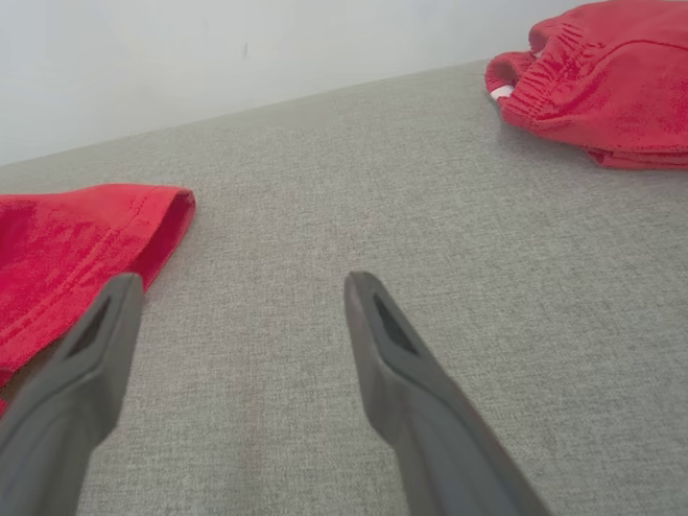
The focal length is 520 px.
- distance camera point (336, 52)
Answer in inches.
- Approx. 20.6 inches.
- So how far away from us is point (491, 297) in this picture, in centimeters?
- Approx. 20.2 centimeters.
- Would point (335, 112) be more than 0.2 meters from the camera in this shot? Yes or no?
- Yes.
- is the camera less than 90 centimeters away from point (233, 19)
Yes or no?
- Yes.
